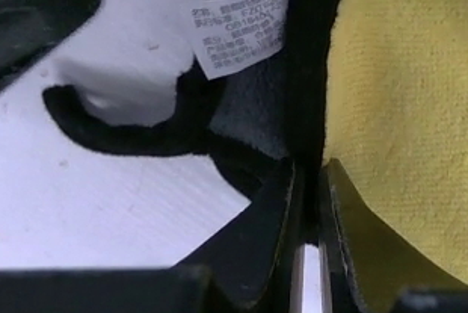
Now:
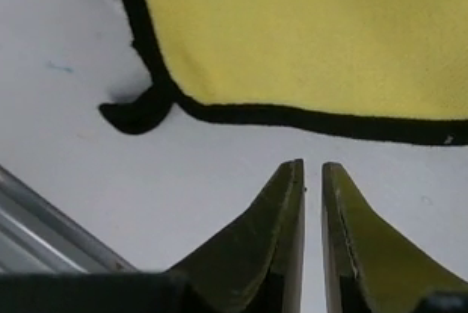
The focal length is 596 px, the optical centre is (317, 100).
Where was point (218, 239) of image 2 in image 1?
on the gripper
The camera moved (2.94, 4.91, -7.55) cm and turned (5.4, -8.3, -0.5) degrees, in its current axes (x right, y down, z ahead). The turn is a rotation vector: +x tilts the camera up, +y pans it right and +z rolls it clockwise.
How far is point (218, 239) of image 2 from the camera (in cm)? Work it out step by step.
Same point in image 1: it moves with the camera, so can't triangulate
Depth ≈ 9.3 cm
